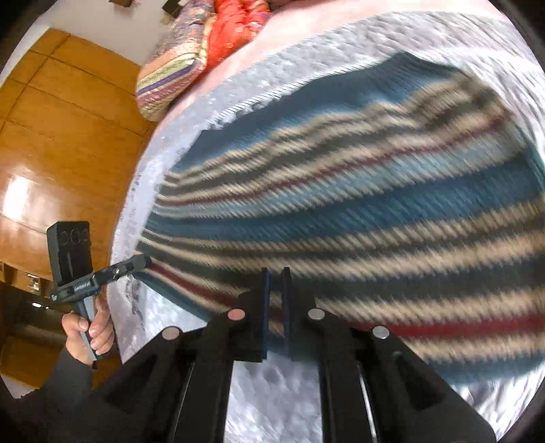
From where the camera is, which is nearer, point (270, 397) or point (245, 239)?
point (270, 397)

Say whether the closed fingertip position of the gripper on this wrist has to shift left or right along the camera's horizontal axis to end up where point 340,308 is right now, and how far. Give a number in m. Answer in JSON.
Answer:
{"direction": "right", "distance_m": 0.045}

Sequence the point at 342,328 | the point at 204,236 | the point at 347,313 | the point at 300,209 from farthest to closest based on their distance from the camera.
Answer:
the point at 204,236
the point at 300,209
the point at 347,313
the point at 342,328

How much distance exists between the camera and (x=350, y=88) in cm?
18.0

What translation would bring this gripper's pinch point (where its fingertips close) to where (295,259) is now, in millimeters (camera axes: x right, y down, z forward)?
(17, -8, 37)

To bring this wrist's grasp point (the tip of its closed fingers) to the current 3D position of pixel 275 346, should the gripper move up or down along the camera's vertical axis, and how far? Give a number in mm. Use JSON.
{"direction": "down", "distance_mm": 63}

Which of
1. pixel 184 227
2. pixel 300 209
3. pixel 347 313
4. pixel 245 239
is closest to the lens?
pixel 347 313

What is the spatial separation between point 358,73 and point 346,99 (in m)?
0.052

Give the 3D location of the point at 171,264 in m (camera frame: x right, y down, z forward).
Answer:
(-0.156, 0.062, 0.289)

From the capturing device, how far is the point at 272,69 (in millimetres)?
303

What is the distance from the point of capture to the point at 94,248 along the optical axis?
54.22 inches

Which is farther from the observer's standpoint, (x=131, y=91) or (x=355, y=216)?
(x=131, y=91)

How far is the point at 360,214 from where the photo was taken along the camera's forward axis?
145 millimetres

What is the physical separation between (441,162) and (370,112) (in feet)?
0.260

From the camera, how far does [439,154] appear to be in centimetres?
11.3

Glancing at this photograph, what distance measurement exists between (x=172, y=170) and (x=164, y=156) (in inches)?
5.91

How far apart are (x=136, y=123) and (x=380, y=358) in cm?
233.7

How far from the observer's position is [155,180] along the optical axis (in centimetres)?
50.7

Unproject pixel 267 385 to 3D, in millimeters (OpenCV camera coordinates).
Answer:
(-5, 140, 142)

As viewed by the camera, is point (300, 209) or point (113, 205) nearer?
point (300, 209)

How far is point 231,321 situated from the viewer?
0.266 ft

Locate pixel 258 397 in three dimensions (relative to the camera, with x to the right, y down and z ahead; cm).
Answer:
(-1.4, 15.9, 14.3)

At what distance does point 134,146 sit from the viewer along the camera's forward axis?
64.13 inches

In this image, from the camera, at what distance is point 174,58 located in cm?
42.4

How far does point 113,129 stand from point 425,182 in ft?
7.459

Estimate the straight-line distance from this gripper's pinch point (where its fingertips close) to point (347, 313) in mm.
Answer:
55

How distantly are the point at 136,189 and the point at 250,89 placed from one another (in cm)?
56.7
